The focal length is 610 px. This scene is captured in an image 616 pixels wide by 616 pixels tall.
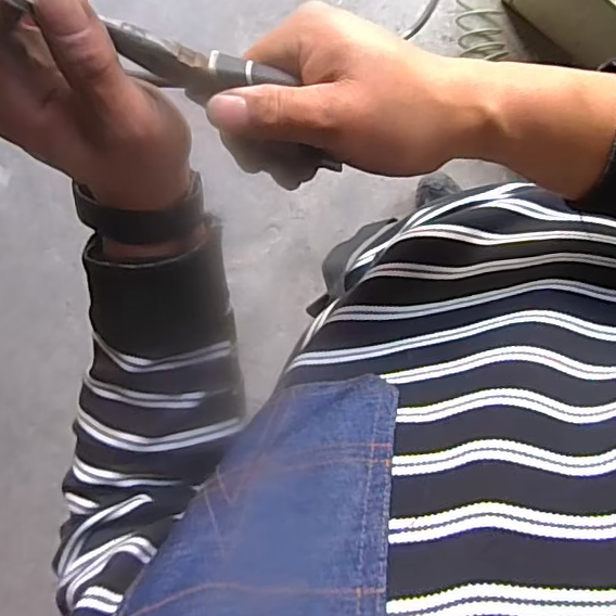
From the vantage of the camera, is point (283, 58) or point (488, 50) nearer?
point (283, 58)

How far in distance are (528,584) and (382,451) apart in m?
0.071

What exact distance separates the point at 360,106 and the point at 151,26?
1132mm

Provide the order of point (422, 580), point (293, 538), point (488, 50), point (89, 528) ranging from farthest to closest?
point (488, 50)
point (89, 528)
point (293, 538)
point (422, 580)

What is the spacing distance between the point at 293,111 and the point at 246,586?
0.586 ft

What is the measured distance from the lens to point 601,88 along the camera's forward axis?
25.2cm

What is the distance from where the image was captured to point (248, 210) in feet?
4.324

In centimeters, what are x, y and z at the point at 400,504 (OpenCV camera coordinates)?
(3.5, 7.1, 23.9)

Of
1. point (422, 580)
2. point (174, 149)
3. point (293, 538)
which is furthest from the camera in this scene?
point (174, 149)

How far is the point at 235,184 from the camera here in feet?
4.309

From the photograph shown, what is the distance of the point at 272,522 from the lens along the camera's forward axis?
250mm

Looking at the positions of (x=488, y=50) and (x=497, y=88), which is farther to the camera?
(x=488, y=50)

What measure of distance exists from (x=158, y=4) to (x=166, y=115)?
1.087 metres

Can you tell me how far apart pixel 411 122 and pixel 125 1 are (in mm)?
1164

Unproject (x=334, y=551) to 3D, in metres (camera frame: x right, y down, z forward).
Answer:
(0.010, 0.084, 0.232)

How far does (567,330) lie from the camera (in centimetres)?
30.7

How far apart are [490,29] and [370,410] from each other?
1.010 metres

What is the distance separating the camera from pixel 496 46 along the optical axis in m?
1.065

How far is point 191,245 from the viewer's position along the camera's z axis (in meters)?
0.333

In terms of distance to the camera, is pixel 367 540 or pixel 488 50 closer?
pixel 367 540

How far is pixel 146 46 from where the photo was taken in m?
0.245

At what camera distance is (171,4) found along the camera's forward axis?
118.8 cm

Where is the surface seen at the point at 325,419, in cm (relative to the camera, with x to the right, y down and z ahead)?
(0.9, 4.7, 28.1)
